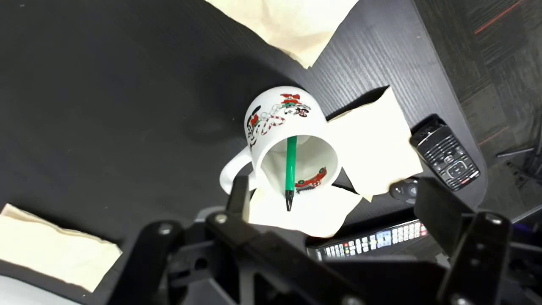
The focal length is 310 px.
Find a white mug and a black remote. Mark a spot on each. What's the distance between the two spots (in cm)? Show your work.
White mug: at (285, 115), depth ≈ 31.4 cm
Black remote: at (437, 145), depth ≈ 43.6 cm
Difference across the image ≈ 22.0 cm
Depth difference = 43.6 - 31.4 = 12.2 cm
Distance = √(difference across the image² + depth difference²) = √(22.0² + 12.2²) = 25.2 cm
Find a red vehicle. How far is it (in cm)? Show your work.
Pixel: (307, 184)
Edge pixels: (295, 190), (326, 173)
Size in the image = √((326 - 295)² + (190 - 173)²) = 35 px
Real size ≈ 3.9 cm
Depth = focal length × real size / size in the image = 310 × 3.9 / 35 = 34.5 cm
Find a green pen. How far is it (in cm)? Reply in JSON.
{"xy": [290, 184], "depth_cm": 33.3}
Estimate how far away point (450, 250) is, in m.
0.130
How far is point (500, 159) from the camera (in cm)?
179.2
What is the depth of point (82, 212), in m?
0.442
